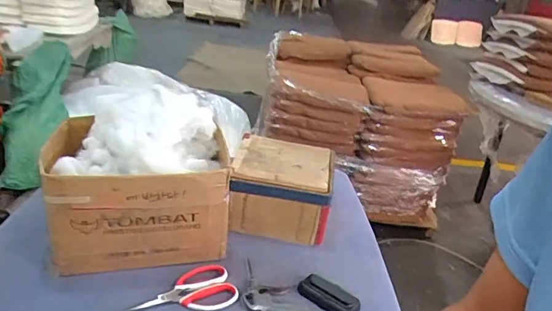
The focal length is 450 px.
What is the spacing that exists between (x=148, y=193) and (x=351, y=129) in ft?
4.220

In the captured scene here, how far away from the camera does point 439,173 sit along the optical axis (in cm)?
211.0

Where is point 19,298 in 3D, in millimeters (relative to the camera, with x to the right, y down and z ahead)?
(-414, 231, 727)

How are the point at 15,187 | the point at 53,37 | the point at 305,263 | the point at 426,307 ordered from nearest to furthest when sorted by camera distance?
the point at 305,263 < the point at 426,307 < the point at 15,187 < the point at 53,37

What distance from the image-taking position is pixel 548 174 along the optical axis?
28.7 centimetres

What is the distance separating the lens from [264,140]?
102.9cm

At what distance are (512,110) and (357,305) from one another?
1440 millimetres

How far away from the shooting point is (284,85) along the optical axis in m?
1.944

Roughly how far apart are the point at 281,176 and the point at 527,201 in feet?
2.028

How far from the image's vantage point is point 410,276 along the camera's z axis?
1966 millimetres

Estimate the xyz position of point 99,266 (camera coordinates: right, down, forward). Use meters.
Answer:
(-0.306, 0.193, 0.783)

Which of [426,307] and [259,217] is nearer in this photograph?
[259,217]

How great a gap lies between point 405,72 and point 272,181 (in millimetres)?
1442

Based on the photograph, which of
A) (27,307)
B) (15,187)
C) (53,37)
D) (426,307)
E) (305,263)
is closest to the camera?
(27,307)

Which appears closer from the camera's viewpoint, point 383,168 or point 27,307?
point 27,307

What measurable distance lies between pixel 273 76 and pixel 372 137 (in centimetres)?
50.2

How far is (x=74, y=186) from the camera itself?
0.702 m

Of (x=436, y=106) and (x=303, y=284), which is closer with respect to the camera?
(x=303, y=284)

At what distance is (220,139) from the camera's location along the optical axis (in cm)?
89.8

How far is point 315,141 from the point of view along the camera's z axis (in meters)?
1.911

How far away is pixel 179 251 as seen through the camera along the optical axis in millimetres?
805

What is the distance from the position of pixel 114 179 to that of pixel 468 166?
2359 mm

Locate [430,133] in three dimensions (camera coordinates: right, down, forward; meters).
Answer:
(0.683, -0.096, 1.991)
